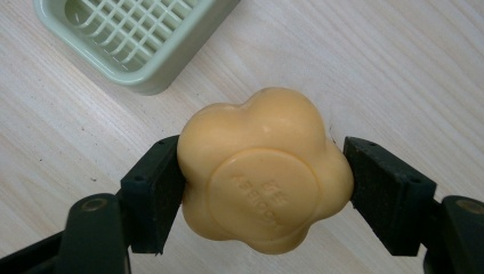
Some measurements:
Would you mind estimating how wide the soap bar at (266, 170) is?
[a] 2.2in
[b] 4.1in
a
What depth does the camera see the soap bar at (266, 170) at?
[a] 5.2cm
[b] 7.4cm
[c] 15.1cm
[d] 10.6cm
b
